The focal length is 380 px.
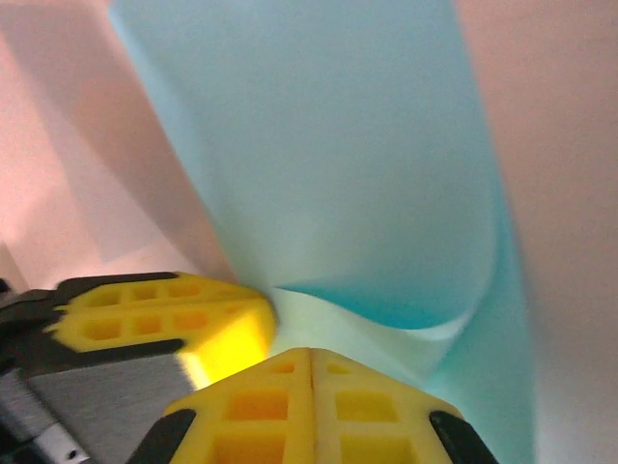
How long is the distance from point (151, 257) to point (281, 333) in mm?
91

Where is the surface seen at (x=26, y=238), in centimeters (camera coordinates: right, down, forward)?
(-30.5, 0.7, 40.8)

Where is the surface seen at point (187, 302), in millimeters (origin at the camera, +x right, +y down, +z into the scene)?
(-39, 23, 123)

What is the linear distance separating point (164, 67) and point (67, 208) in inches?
7.24

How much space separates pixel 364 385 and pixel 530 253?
1.57 inches

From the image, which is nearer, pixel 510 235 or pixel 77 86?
pixel 510 235

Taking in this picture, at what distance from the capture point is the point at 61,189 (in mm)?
247

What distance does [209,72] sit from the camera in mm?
107

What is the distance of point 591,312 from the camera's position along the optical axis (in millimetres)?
68

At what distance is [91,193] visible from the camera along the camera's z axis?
8.35 inches

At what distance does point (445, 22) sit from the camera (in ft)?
0.210

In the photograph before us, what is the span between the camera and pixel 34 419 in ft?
0.306

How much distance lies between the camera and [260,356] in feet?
0.407

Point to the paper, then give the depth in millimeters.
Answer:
(328, 145), 90 millimeters

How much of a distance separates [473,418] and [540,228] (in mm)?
56

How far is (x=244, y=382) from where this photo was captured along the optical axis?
0.073 m

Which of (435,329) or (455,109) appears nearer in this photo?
(455,109)

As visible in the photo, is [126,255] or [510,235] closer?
[510,235]
